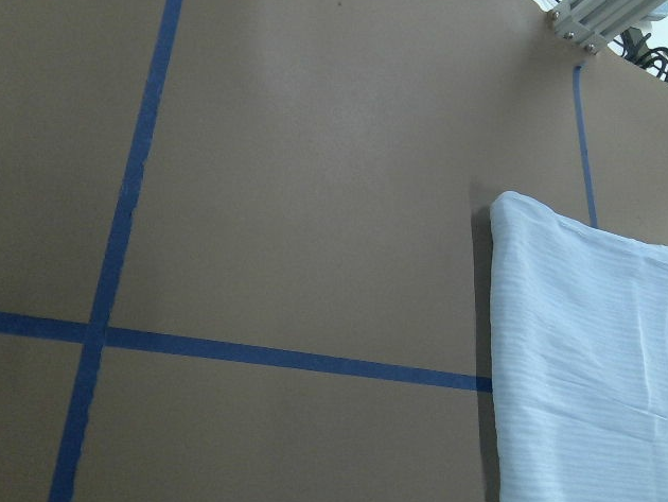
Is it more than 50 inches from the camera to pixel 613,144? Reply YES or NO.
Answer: NO.
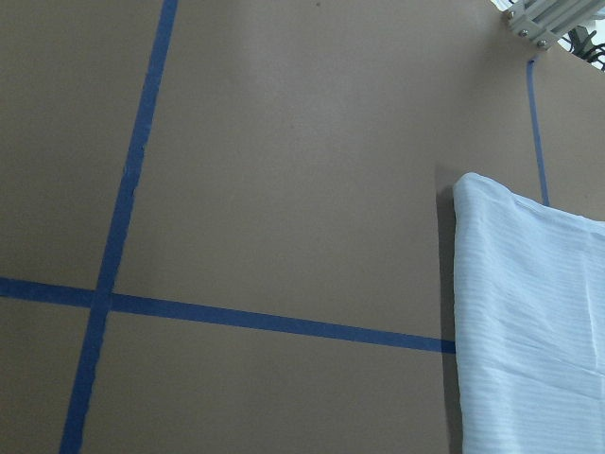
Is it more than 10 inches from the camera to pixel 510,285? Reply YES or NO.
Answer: YES.
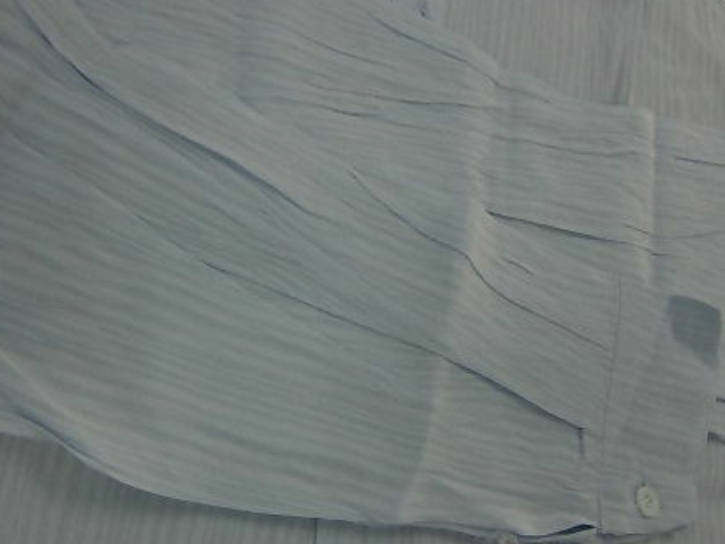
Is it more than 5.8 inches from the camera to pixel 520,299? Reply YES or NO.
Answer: YES.
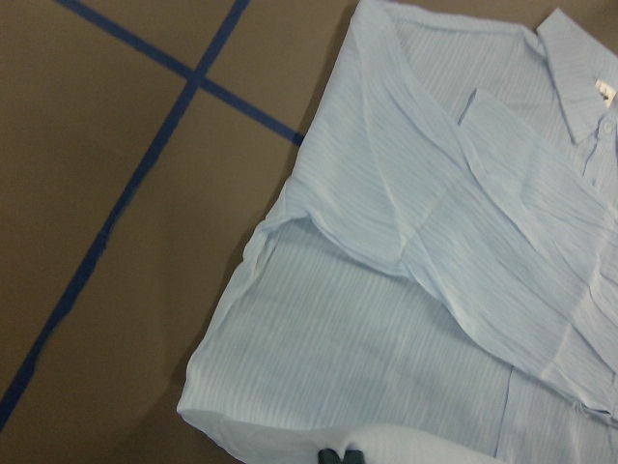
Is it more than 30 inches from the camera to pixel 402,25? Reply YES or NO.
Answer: NO.
